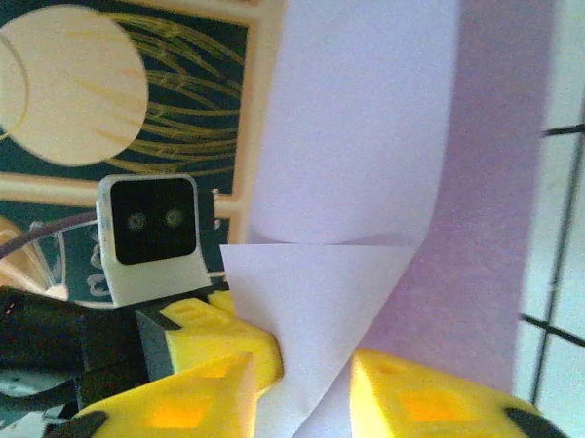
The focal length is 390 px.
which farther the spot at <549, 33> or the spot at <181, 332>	the spot at <549, 33>
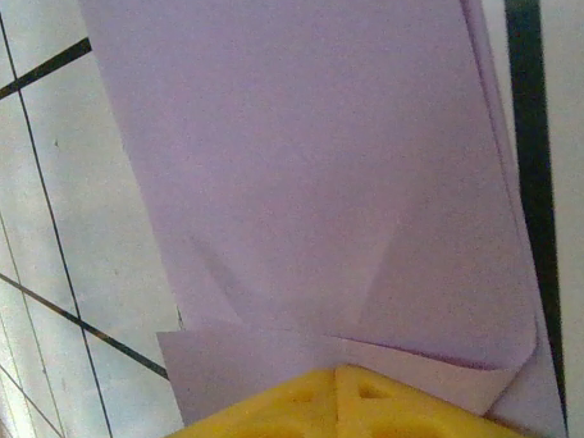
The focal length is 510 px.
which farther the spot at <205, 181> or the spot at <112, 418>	the spot at <112, 418>
